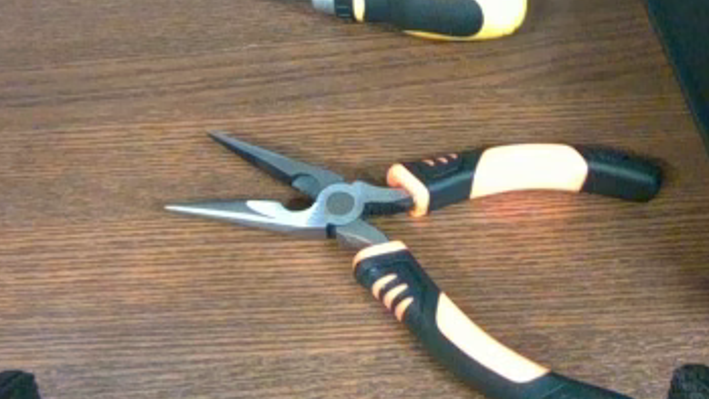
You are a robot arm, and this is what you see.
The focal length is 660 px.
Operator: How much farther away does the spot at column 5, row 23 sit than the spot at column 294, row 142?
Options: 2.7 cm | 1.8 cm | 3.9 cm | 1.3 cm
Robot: 3.9 cm
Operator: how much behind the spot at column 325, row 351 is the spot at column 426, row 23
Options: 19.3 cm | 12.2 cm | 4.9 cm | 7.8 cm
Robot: 4.9 cm
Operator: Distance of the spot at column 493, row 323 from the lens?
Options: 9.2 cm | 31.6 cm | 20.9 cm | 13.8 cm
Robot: 20.9 cm
